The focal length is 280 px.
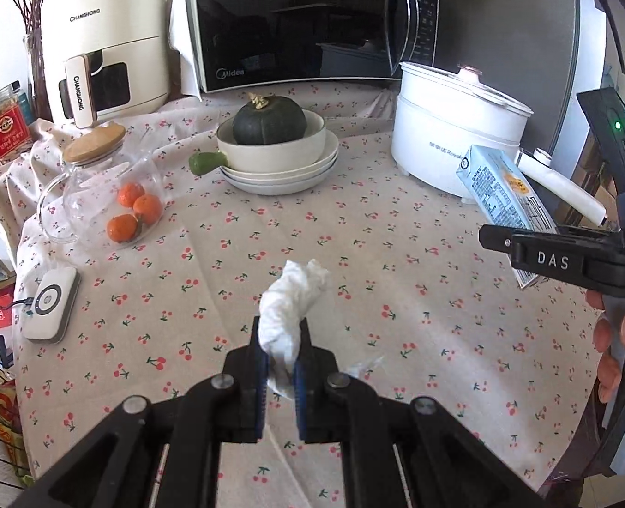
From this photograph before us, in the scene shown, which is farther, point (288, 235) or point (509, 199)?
point (288, 235)

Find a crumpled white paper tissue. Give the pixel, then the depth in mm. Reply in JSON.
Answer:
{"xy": [292, 307], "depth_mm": 109}

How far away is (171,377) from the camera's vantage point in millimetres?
190

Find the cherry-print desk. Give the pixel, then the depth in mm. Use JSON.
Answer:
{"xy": [383, 260], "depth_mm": 291}

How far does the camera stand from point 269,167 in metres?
0.325

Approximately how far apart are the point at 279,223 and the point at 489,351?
26.5 cm

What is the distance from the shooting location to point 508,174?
18.3 centimetres

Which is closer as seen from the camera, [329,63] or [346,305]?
[346,305]

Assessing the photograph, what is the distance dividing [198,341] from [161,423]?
170 mm

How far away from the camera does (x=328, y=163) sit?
350 mm

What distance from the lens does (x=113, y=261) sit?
0.266m

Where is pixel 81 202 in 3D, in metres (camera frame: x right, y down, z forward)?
(-0.256, -0.059, 0.237)

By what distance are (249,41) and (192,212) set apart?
253 millimetres

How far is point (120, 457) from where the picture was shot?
0.126 ft

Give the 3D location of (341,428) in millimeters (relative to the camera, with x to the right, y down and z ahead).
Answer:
(9, 45, 64)

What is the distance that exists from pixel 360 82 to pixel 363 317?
0.451 m

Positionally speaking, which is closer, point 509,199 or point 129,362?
point 509,199

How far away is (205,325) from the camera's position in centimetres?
22.8

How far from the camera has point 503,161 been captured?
0.630 feet
